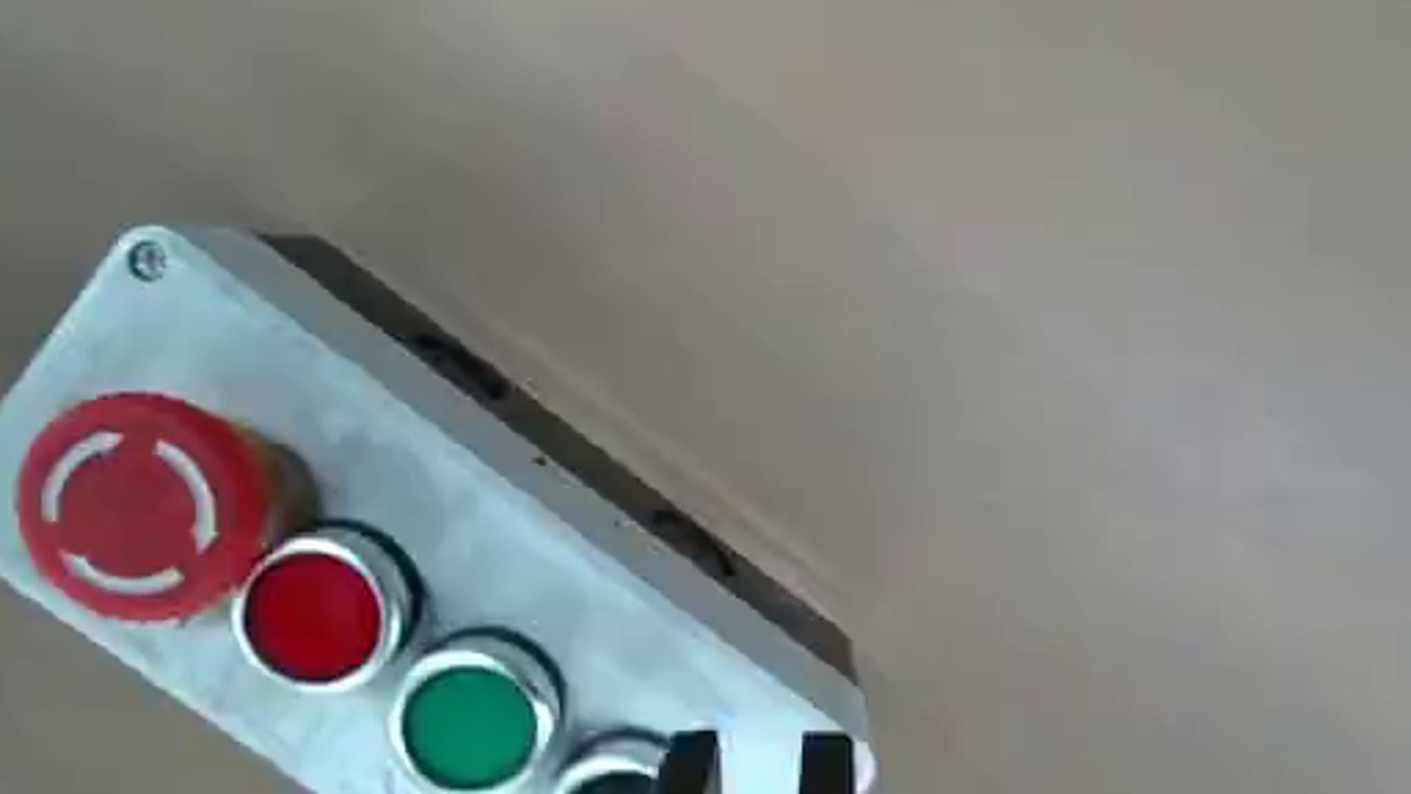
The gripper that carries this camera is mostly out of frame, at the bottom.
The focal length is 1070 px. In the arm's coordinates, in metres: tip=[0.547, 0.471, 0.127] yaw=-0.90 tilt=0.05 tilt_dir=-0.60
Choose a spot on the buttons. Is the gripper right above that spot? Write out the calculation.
Buttons: at (315, 618)
Where the gripper would land: (771, 662)
Gap right in the image ≈ -0.078 m
Gap up in the image ≈ 0.016 m
Image right, in the arm's axes = (cos(yaw), sin(yaw)) = (cos(-0.90), sin(-0.90)) = (0.622, -0.783)
Image up, in the arm's axes = (-sin(yaw), cos(yaw)) = (0.783, 0.622)
Move = gap right × image right + gap up × image up = -0.078 × (0.622, -0.783) + 0.016 × (0.783, 0.622) = (-0.036, 0.071) m
Target = tip + move = (0.547, 0.471) + (-0.036, 0.071) = (0.511, 0.542) m
Distance to move = √((-0.036)² + 0.071²) = 0.080 m
Lined up (within 0.02 m)? 0.080 ≥ 0.02, so no
